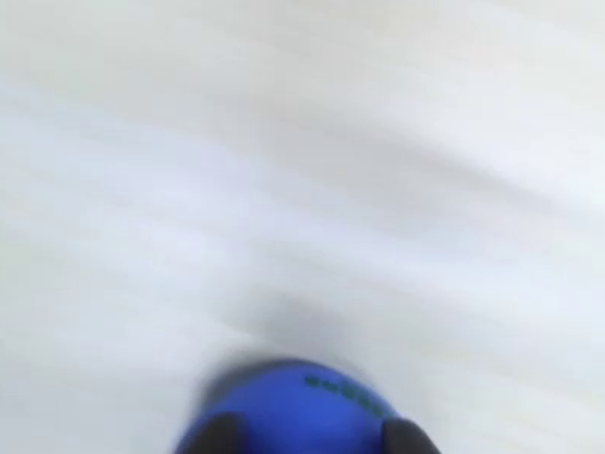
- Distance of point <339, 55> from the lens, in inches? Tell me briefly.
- The camera is separated from point <339, 55> by 4.8in.
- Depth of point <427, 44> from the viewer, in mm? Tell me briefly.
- From the lens, point <427, 44> is about 121mm away.
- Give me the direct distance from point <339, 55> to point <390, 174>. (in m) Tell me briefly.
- The distance from point <339, 55> to point <390, 174> is 0.028m.
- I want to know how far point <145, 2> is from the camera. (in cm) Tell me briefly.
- In camera coordinates, point <145, 2> has a depth of 12.0cm.
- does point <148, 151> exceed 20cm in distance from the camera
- no
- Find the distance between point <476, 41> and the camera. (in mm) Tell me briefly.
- The distance between the lens and point <476, 41> is 121mm.
